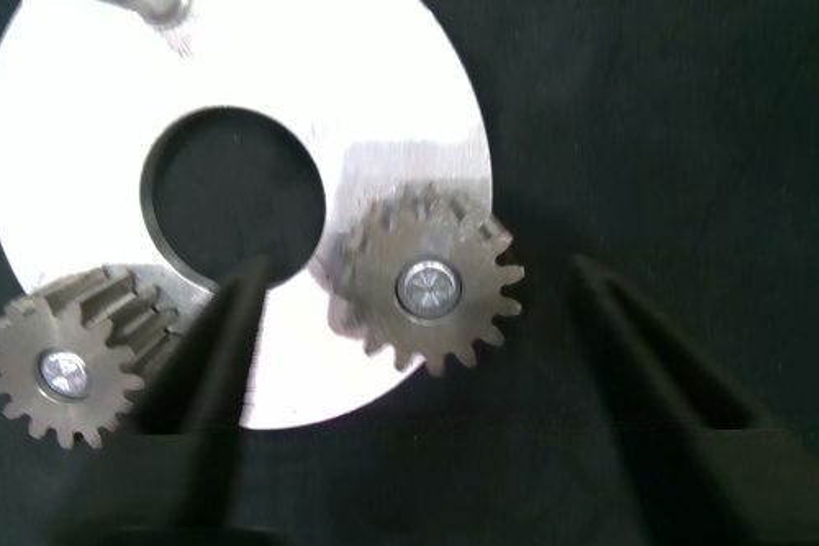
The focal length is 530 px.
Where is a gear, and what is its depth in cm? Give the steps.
Position in the image: (79, 335)
Opposite edges: (22, 416), (129, 272)
Size in pixels = sqrt((129 - 22)**2 + (416 - 272)**2) = 179 px
Real size ~ 4.5 cm
Distance = focal length * real size / size in pixels = 530 * 4.5 / 179 = 13.3 cm
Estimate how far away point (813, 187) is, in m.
0.139
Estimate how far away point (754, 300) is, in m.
0.149
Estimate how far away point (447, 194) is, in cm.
14.1
